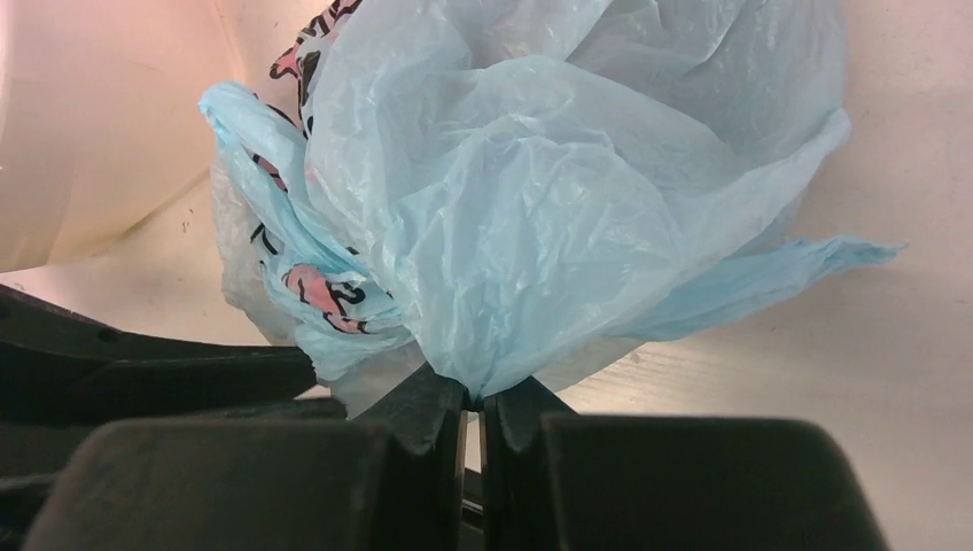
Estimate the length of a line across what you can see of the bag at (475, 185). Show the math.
True size ≈ 26.6 cm
Edge pixels: (224, 288), (843, 35)
Size in the image = √((843 - 224)² + (288 - 35)²) = 669 px
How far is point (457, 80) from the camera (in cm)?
13.1
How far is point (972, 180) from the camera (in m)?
0.192
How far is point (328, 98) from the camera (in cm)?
13.2
